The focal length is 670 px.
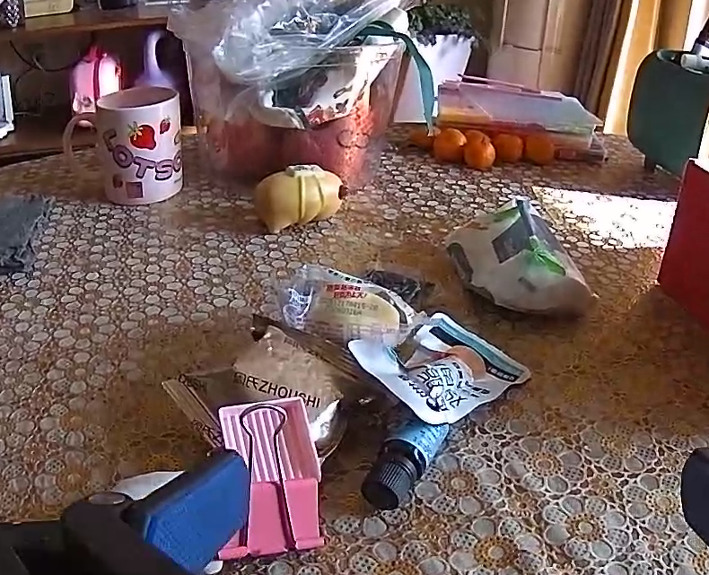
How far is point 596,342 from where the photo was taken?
432mm

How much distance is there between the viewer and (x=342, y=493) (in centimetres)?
31.7

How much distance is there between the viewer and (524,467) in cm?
33.2

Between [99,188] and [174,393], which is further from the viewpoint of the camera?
[99,188]

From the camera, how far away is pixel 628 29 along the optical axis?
163.8 cm

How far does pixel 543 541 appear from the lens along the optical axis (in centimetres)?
29.0

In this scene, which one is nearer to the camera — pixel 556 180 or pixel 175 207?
pixel 175 207

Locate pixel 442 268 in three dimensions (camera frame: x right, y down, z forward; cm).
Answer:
(6.8, -1.5, 51.6)

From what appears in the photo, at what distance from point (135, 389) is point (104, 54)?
1636 millimetres

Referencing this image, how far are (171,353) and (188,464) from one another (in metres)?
0.098

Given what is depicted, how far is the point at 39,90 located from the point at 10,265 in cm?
167.8

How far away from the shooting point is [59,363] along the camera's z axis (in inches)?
15.69

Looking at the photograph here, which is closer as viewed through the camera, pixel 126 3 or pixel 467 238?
pixel 467 238

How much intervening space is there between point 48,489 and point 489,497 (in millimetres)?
224

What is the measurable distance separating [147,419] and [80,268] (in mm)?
195

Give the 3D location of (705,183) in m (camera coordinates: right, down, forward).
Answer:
(0.251, -0.077, 0.434)

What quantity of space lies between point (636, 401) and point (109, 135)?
1.586 feet

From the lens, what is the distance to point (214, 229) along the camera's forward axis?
1.852 feet

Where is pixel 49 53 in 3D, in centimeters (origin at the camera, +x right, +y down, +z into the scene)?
(-96.5, -70.9, 184.1)

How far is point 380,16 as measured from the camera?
0.614 metres

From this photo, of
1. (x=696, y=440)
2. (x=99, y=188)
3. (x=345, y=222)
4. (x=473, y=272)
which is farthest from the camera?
(x=99, y=188)

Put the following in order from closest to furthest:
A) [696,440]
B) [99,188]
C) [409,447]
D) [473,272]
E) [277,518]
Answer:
1. [277,518]
2. [409,447]
3. [696,440]
4. [473,272]
5. [99,188]

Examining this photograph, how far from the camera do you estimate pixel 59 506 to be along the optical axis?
11.83 inches
